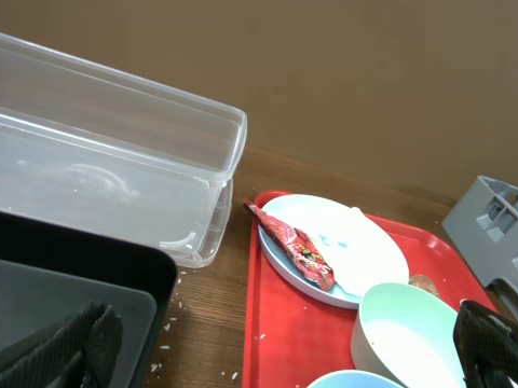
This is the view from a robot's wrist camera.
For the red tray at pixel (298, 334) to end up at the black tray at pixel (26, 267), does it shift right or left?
Left
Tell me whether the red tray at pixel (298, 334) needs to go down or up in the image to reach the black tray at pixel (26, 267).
Up
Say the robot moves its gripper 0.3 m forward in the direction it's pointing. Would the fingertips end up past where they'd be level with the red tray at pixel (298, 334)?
Yes
